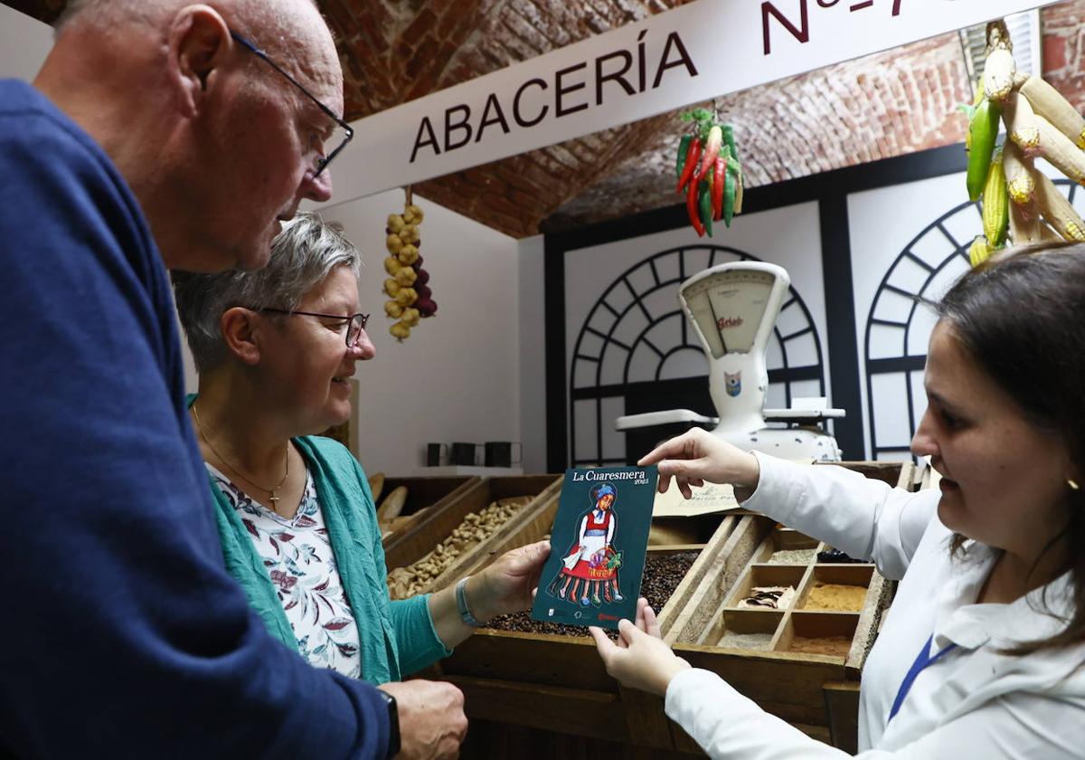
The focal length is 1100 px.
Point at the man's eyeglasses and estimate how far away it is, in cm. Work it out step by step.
Position in the image: (340, 124)
Opposite edges: (232, 29), (342, 148)
Apparent size = sqrt((342 - 232)^2 + (148 - 29)^2) = 162 px
True size: about 13.0 cm
Depth = focal length * true size / apparent size = 1100 * 13.0 / 162 = 88.3 cm
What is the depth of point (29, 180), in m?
0.68
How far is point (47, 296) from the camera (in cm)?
67.6
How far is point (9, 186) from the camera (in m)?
0.68
